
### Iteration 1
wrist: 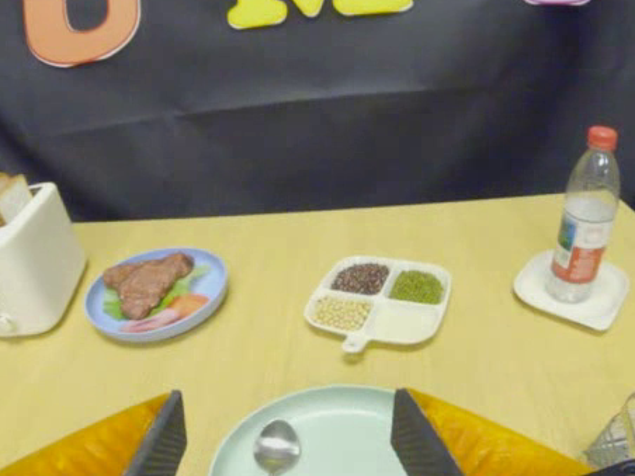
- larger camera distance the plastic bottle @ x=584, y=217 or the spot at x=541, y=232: the spot at x=541, y=232
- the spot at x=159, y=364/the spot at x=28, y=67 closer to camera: the spot at x=159, y=364

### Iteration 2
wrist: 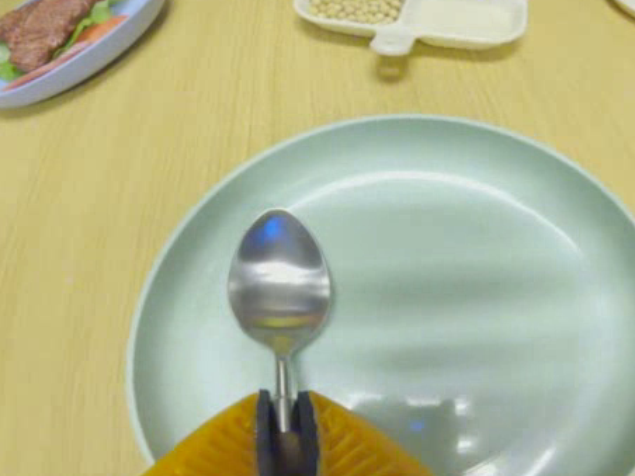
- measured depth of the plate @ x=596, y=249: 6.5 inches
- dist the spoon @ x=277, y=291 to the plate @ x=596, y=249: 5.2 inches
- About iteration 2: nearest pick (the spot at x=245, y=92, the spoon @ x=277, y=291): the spoon @ x=277, y=291
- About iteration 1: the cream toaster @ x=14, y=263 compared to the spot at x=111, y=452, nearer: the spot at x=111, y=452
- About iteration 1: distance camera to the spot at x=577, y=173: 16.9 inches
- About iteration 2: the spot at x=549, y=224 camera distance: 7.0 inches
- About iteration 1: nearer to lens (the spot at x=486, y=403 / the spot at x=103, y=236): the spot at x=486, y=403
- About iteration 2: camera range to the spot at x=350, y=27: 10.1 inches
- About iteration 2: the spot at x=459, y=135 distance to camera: 7.4 inches
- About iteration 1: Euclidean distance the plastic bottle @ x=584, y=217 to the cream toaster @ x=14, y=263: 25.7 inches
